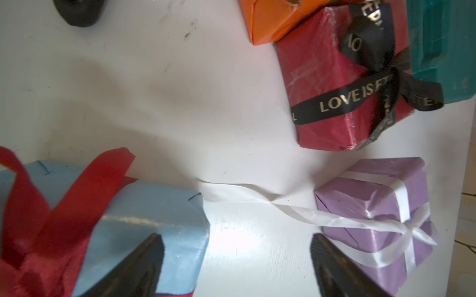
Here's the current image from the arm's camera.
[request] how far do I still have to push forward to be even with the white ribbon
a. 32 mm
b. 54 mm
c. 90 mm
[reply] c
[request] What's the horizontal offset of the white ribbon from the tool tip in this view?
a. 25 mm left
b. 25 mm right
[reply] a
